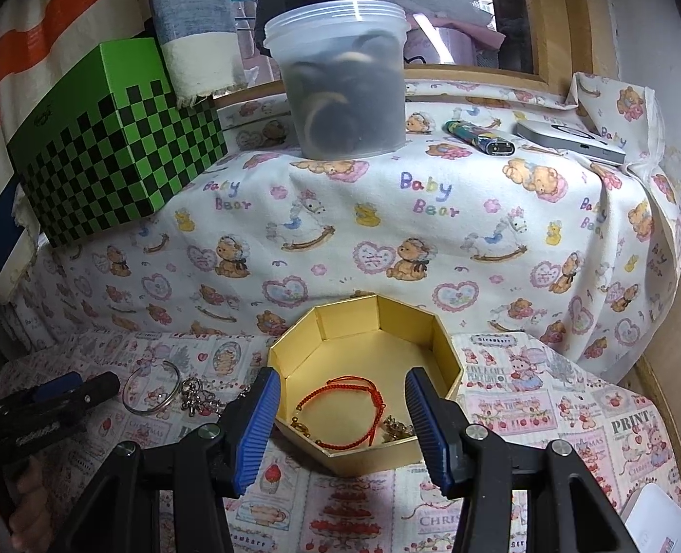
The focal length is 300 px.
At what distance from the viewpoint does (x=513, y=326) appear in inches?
8.88

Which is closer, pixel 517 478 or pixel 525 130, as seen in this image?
pixel 517 478

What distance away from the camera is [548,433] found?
0.483ft

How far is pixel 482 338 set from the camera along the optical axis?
0.224 m

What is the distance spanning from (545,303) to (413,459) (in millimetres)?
162

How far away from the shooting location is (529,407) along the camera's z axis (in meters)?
0.167

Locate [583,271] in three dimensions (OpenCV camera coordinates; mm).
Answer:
(192, -8, 179)

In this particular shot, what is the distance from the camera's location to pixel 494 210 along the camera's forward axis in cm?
16.1

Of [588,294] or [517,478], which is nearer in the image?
[517,478]

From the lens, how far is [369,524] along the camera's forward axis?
0.408ft

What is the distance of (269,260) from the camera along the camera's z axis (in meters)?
0.213

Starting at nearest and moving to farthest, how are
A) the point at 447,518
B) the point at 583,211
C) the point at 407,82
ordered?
1. the point at 447,518
2. the point at 583,211
3. the point at 407,82

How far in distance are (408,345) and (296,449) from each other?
0.115m

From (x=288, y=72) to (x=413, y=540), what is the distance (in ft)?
0.934

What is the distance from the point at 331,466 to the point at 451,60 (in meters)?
0.408

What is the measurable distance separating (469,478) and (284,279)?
18.6 cm

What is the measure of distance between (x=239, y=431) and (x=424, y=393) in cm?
6.1

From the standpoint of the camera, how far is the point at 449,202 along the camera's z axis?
0.539 ft

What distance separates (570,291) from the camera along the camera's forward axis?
19.4 centimetres

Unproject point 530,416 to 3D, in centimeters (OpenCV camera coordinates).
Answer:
(13.3, 9.5, 16.0)

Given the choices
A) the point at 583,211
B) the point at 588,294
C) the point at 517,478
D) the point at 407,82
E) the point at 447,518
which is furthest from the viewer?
the point at 407,82

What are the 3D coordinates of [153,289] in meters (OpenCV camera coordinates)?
(-0.178, 0.010, 0.245)

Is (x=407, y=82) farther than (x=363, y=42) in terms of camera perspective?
Yes
